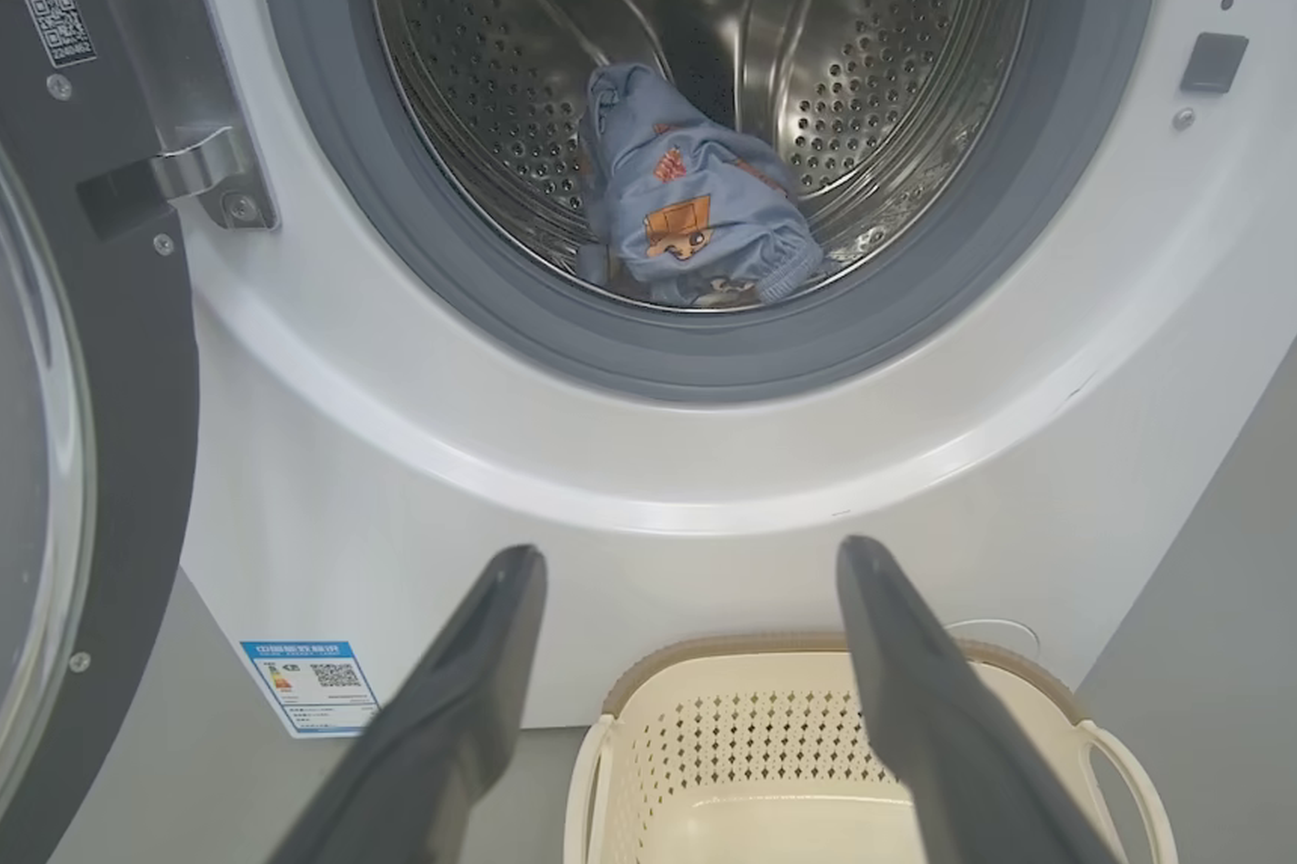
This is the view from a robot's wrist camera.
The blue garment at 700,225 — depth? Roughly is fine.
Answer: 380 millimetres, roughly.
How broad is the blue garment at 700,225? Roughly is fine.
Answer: Probably around 145 millimetres.
